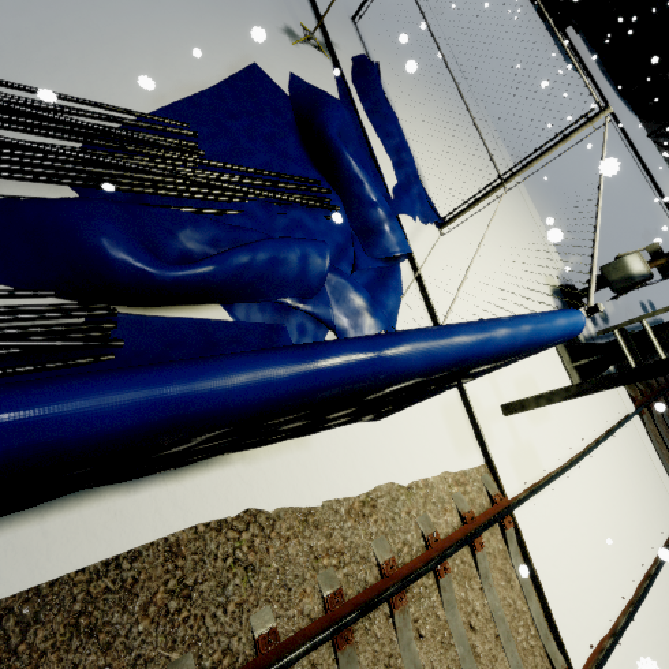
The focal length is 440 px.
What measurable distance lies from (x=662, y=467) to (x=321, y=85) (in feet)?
33.6

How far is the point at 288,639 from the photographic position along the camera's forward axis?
396 cm

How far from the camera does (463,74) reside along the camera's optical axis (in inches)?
446

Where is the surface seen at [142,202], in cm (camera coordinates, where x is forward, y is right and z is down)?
(471, -210, -146)

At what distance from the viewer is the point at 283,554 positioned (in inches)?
168

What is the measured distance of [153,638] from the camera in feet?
11.4

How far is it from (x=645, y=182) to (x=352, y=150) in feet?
67.7

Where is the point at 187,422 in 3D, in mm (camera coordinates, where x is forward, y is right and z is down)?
(1118, -365, 213)

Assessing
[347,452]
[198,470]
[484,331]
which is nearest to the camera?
[484,331]

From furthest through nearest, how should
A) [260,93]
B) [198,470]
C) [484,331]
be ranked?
1. [260,93]
2. [198,470]
3. [484,331]

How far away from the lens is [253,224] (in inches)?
209

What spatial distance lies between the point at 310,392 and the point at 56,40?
5889 mm

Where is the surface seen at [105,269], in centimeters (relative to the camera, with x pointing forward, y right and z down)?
(380, -199, -58)

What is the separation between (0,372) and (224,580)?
2.47 m

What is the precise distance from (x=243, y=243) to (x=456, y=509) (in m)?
4.23

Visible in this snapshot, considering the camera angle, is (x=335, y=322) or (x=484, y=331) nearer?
(x=484, y=331)

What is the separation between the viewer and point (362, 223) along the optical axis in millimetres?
6412

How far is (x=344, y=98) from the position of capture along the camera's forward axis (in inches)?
305

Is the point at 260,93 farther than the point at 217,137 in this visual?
Yes

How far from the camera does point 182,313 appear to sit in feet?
15.0

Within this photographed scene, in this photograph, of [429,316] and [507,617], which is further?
[429,316]

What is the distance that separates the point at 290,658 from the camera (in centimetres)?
376

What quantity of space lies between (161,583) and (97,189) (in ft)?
12.1
